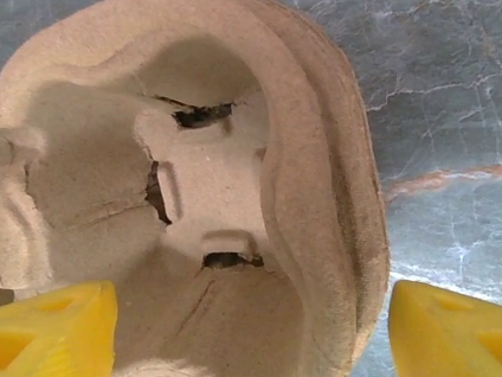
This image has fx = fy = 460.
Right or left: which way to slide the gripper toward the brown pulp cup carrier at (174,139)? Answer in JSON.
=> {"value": "left"}
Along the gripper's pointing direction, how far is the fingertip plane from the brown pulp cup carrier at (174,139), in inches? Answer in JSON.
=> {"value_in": 2.6}
